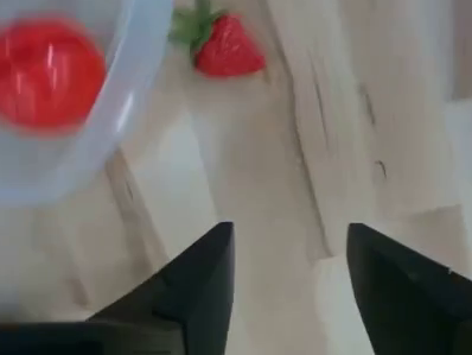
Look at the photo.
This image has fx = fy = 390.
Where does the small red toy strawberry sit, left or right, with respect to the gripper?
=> left
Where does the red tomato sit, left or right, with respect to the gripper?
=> left
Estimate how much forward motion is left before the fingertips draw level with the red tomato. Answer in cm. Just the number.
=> 7.0
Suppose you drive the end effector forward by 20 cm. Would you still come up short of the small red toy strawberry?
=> nope
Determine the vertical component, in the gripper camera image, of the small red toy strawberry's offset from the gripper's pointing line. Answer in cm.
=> up by 4.4
